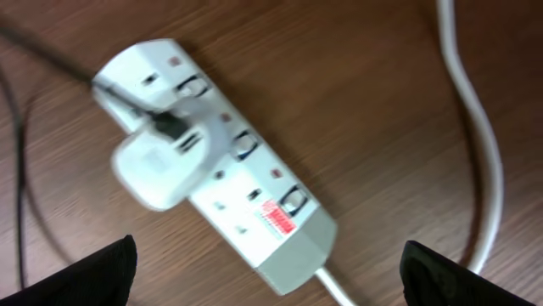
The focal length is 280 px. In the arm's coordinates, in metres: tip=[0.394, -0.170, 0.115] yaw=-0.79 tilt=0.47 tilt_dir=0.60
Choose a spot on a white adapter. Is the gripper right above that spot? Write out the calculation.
White adapter: pixel (159, 167)
Going straight down, the gripper lands at: (256, 206)
Offset right in the image ≈ -0.057 m
Offset up in the image ≈ 0.029 m
Image right, in the arm's axes = (cos(yaw), sin(yaw)) = (cos(-0.79), sin(-0.79)) = (0.704, -0.710)
Image up, in the arm's axes = (-sin(yaw), cos(yaw)) = (0.710, 0.704)
Move = offset right × image right + offset up × image up = -0.057 × (0.704, -0.710) + 0.029 × (0.710, 0.704) = (-0.020, 0.061) m
Target = tip + move = (0.394, -0.170) + (-0.020, 0.061) = (0.374, -0.109) m
Length of the move = √((-0.020)² + 0.061²) = 0.064 m
Lined up (within 0.02 m)? 0.064 ≥ 0.02, so no
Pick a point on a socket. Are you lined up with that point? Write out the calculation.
Socket: pixel (254, 187)
Going straight down, the gripper lands at: (256, 206)
Offset right in the image ≈ -0.002 m
Offset up in the image ≈ 0.013 m
Image right, in the arm's axes = (cos(yaw), sin(yaw)) = (cos(-0.79), sin(-0.79)) = (0.704, -0.710)
Image up, in the arm's axes = (-sin(yaw), cos(yaw)) = (0.710, 0.704)
Move = offset right × image right + offset up × image up = -0.002 × (0.704, -0.710) + 0.013 × (0.710, 0.704) = (0.008, 0.011) m
Target = tip + move = (0.394, -0.170) + (0.008, 0.011) = (0.402, -0.159) m
Length of the move = √(0.008² + 0.011²) = 0.014 m
Lined up (within 0.02 m)? 0.014 < 0.02, so yes
